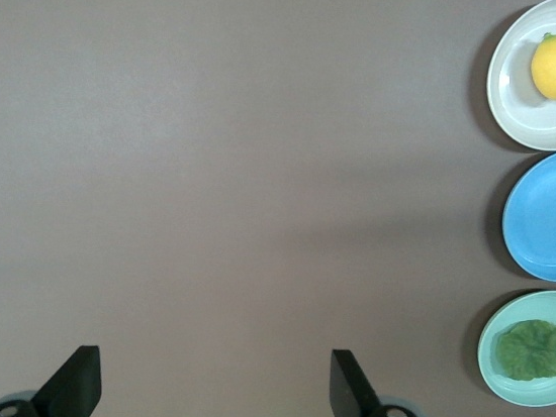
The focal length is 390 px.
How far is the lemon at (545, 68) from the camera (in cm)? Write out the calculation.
Physical size ≈ 7.7 cm
Edge pixels: (545, 34), (545, 96)
Size in pixels = 96 - 34 = 62 px
Distance from the camera = focal length × physical size / size in pixels = 390 × 7.7 / 62 = 48.4 cm
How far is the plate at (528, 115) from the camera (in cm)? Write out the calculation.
Physical size ≈ 16.8 cm
Edge pixels: (524, 14), (524, 144)
Size in pixels = 144 - 14 = 130 px
Distance from the camera = focal length × physical size / size in pixels = 390 × 16.8 / 130 = 50.4 cm
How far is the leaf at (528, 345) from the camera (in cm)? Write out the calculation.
Physical size ≈ 9.8 cm
Edge pixels: (528, 320), (528, 380)
Size in pixels = 380 - 320 = 60 px
Distance from the camera = focal length × physical size / size in pixels = 390 × 9.8 / 60 = 63.7 cm
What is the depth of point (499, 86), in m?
0.531
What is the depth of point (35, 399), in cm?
11.6
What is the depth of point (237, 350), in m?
0.631
